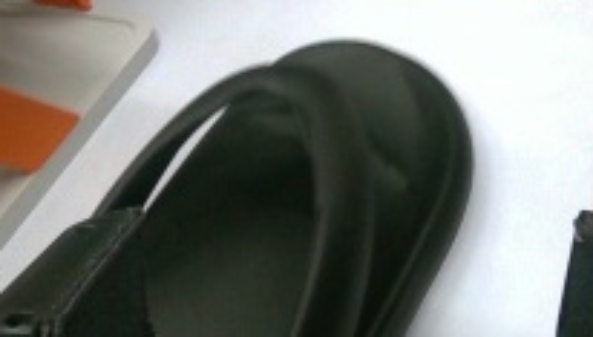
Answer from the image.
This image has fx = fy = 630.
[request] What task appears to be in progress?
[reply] The gripper appears to be positioned to pick up or place the dark sandal-like item.
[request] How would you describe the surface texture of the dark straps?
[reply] Smooth and plain
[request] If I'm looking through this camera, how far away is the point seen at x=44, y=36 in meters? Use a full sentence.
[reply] Measured from the camera, the point seen at x=44, y=36 is 0.347 m away.
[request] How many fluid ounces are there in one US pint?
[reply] 16 US fluid ounces
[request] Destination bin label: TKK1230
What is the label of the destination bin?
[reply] The destination bin label is TKK1230.
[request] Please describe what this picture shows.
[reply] A dark sandal-like item with curved straps rests on a white surface between dark gripper parts, with part of a pale tray-like object and some orange pieces at the upper left.
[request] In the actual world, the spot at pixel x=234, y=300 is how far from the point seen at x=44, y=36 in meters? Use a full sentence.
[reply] Measured in 3D, the distance from the spot at pixel x=234, y=300 to the point seen at x=44, y=36 is 0.210 m.
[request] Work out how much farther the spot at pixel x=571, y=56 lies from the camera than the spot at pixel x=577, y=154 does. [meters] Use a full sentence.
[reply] The difference in camera distance, the spot at pixel x=571, y=56 minus the spot at pixel x=577, y=154, is 0.043 m.
